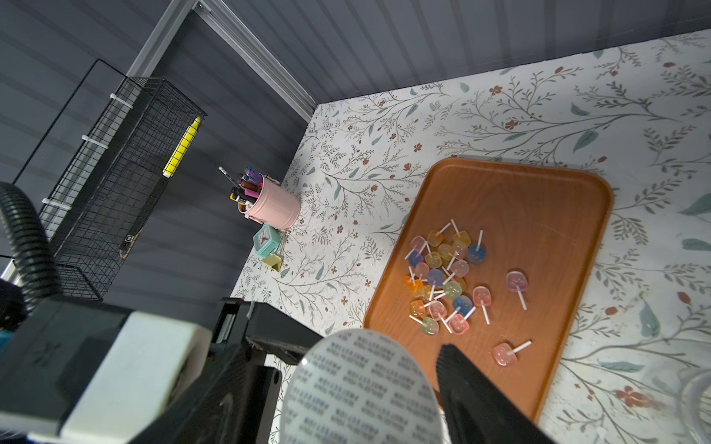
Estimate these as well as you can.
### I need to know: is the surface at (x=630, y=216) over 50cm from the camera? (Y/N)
N

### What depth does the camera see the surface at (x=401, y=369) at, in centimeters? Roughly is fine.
9

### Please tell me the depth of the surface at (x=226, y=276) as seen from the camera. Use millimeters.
717

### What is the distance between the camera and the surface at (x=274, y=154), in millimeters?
753

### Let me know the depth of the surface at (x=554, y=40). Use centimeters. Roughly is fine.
36

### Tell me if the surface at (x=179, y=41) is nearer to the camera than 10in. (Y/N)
N

